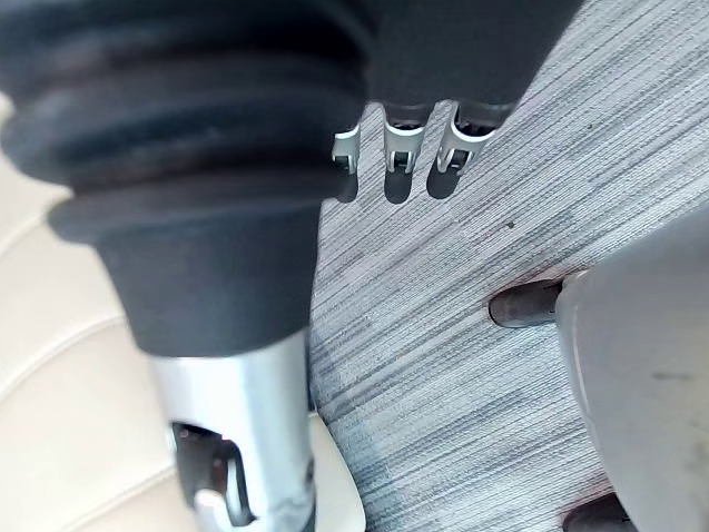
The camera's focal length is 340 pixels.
The distance separating the surface at (444, 479) and the surface at (577, 483) is roughly 0.20 m.
The distance separating the surface at (435, 436) and the surface at (32, 392) is roughly 0.59 m.
The distance separating the surface at (683, 90) and the surface at (396, 62) is roughly 0.65 m.
In this photo, of the surface at (121, 501) and the surface at (435, 436), the one closer to the camera is the surface at (121, 501).
For the surface at (32, 392) versus the surface at (396, 62), closer to the camera is the surface at (396, 62).
